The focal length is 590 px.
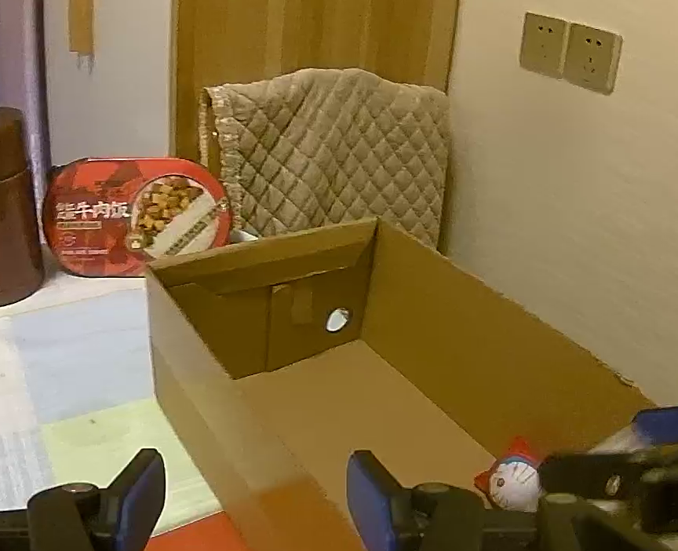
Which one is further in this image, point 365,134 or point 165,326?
point 365,134

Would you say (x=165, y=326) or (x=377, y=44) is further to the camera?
(x=377, y=44)

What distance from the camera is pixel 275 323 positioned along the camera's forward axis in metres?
0.48

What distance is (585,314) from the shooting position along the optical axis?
86.3cm

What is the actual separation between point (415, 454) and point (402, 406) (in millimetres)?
56

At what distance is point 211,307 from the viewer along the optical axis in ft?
1.43

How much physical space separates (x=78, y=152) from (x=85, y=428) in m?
0.85

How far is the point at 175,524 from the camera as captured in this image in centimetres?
35.3

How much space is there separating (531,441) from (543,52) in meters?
0.64

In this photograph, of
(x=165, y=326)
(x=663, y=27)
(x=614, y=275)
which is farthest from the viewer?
(x=614, y=275)

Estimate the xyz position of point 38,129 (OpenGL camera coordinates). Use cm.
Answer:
(-73.2, 37.8, -129.0)

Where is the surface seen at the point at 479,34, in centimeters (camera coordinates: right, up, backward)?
(24.2, 40.0, -90.1)

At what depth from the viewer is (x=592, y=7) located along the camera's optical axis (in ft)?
2.39

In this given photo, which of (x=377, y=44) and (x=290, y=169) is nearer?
(x=290, y=169)

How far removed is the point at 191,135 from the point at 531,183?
525 mm

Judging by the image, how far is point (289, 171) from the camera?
76.6 centimetres

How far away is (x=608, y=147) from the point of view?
77.6 centimetres

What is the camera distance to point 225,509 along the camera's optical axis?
361mm

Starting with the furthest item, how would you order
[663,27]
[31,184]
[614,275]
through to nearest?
[614,275]
[663,27]
[31,184]

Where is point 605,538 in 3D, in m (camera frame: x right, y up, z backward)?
(0.045, -0.041, -0.081)

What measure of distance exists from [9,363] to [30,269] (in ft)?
0.43

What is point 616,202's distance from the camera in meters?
0.78

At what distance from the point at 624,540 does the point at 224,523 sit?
0.33 m
